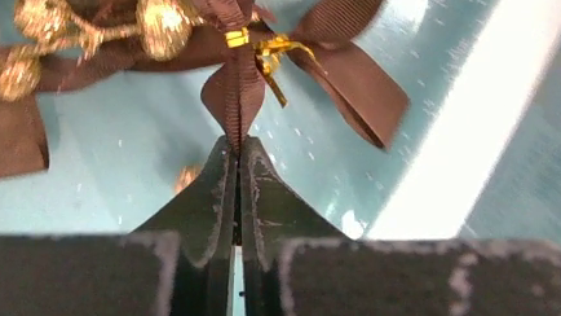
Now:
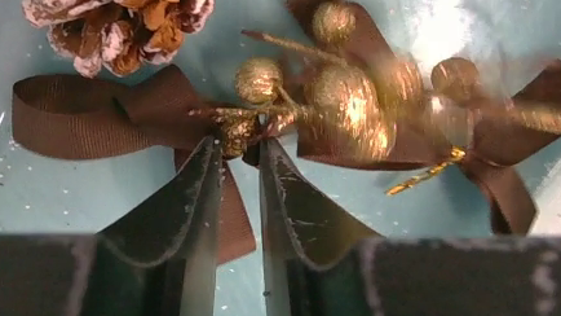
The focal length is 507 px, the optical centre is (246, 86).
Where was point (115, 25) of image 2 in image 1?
out of view
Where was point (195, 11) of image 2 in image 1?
out of view
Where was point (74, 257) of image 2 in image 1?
on the gripper
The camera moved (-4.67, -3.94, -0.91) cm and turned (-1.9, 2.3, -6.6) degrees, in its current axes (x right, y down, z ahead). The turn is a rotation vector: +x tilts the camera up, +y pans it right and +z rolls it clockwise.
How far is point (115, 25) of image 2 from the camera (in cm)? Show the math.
Match in image 1: out of view, so can't triangulate
Estimated depth ≈ 11.0 cm
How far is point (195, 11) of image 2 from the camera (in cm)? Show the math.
Match in image 1: out of view, so can't triangulate
Estimated depth ≈ 11.3 cm
